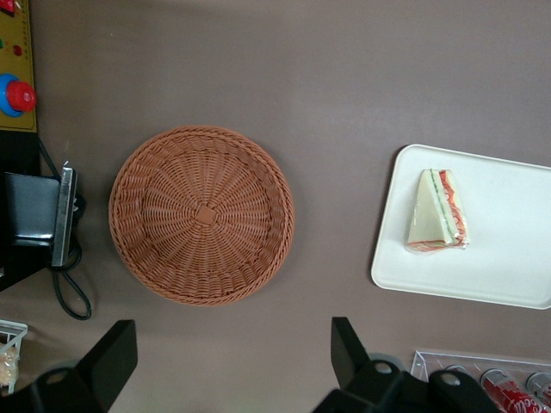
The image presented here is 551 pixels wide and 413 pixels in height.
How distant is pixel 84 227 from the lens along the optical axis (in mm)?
581

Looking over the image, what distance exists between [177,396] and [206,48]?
2.112 ft

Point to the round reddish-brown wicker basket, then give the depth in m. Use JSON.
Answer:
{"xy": [201, 216], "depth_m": 0.573}

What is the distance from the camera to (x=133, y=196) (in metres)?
0.542

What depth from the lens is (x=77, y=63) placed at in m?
0.530

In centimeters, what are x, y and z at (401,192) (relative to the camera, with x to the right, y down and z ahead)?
(21.9, -3.3, 59.1)

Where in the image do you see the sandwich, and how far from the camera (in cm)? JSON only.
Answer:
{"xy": [437, 212], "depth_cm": 53.2}

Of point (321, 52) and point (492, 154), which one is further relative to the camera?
point (492, 154)

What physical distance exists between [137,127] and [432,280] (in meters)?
0.595

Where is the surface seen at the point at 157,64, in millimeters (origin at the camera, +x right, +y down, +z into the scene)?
(-193, -237, 535)

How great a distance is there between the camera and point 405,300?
24.99 inches

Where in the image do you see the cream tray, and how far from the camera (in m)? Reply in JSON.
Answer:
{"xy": [507, 258], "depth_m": 0.623}

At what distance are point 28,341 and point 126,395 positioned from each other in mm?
208

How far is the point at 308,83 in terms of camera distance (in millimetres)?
550

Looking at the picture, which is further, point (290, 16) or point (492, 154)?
point (492, 154)

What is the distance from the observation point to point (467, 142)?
0.580m

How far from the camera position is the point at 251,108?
55.4 cm

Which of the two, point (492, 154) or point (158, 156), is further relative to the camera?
point (492, 154)

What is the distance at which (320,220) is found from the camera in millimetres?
598

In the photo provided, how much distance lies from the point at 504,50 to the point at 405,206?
0.995ft
